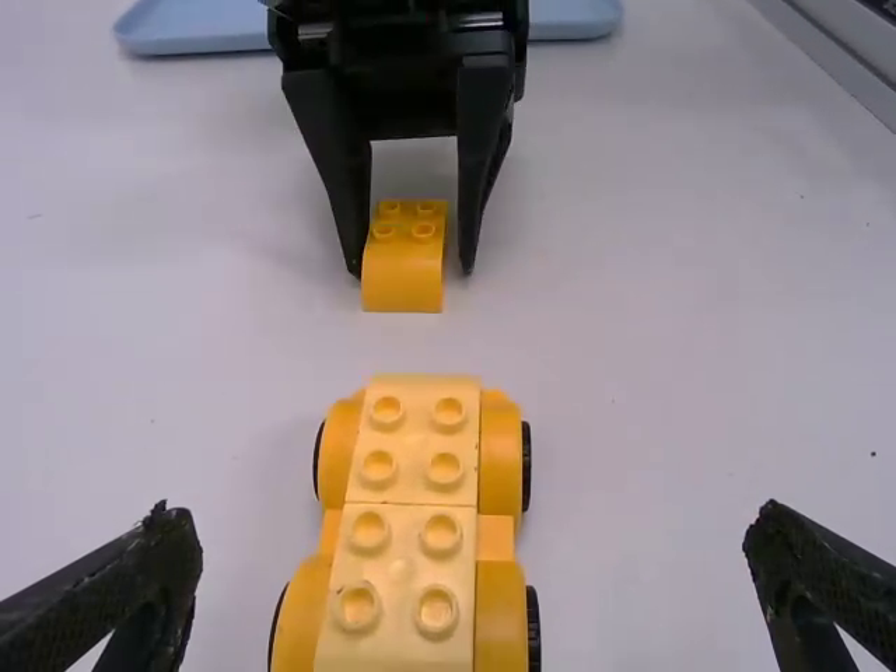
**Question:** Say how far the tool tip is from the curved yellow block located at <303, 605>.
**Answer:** 5.0 centimeters.

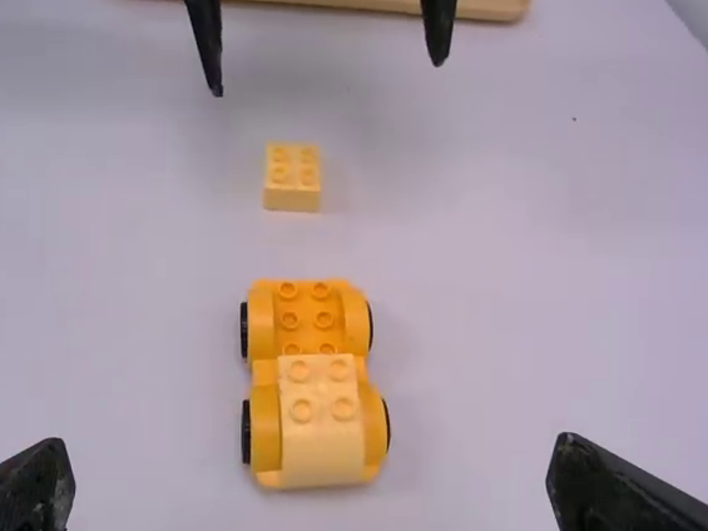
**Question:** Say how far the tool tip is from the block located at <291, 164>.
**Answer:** 21.5 centimeters.

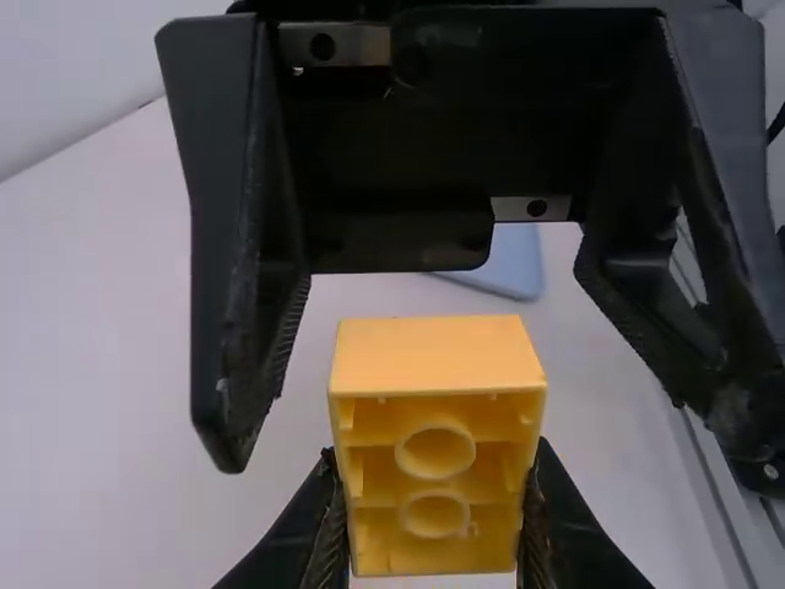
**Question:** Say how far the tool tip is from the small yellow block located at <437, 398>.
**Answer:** 3.2 centimeters.

